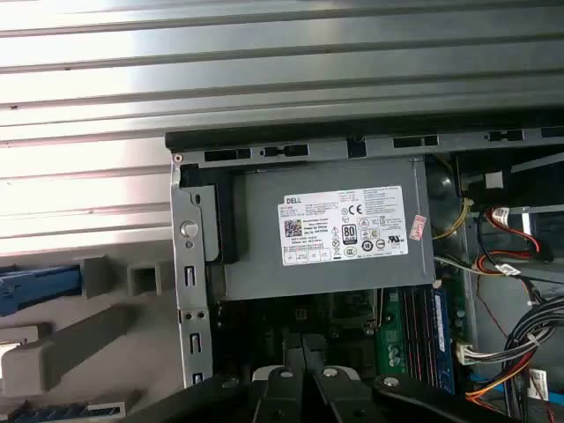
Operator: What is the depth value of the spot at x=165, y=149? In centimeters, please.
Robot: 37.3 centimeters
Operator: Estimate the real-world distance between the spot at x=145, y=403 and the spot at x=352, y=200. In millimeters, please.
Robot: 305 millimeters
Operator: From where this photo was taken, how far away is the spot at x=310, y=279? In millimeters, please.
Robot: 213 millimeters
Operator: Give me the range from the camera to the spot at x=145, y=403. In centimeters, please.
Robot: 35.5 centimeters
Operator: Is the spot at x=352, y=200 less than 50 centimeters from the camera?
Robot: yes
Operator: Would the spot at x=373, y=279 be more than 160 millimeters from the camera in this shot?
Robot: yes
